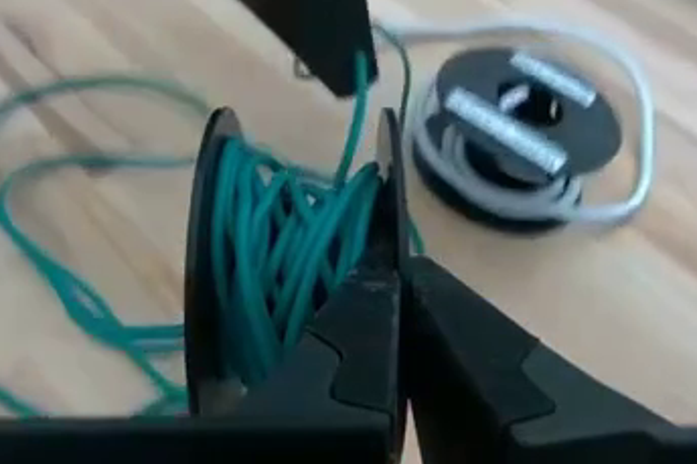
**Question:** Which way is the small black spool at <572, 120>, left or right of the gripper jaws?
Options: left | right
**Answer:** right

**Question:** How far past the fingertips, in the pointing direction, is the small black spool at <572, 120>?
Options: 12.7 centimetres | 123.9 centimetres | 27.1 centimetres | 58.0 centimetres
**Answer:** 12.7 centimetres

